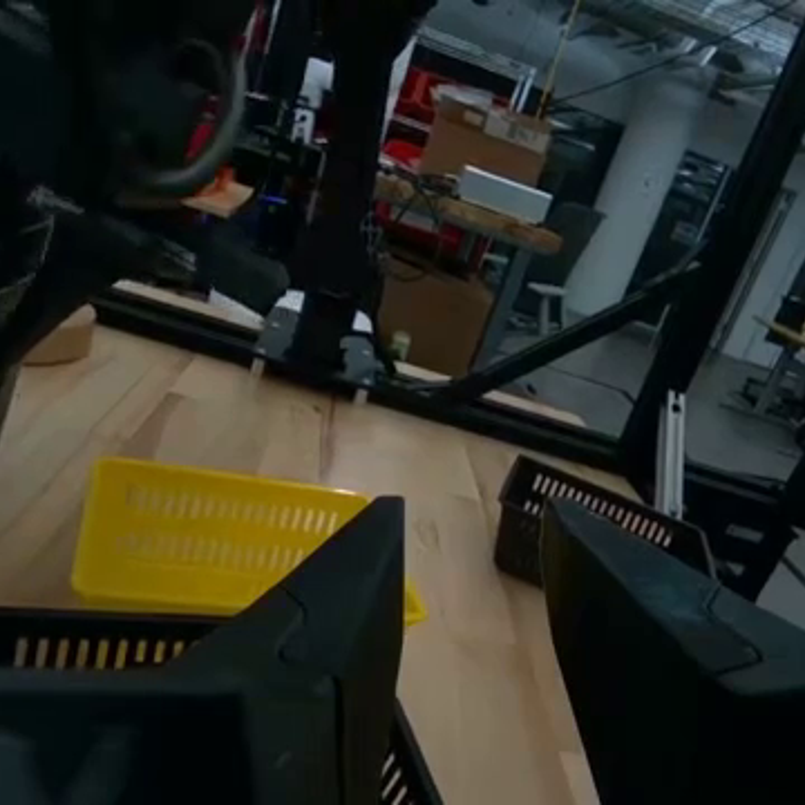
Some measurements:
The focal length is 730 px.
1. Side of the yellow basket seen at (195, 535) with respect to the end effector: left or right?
Left.
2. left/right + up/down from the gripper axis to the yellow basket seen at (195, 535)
5.2 inches left, then 5.7 inches down.
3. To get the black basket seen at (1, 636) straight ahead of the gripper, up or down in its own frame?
Down.
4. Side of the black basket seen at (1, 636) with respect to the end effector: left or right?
Left.
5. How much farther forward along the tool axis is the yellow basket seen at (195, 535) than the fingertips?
9.9 inches.
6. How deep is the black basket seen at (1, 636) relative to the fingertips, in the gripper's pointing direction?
4.6 inches.
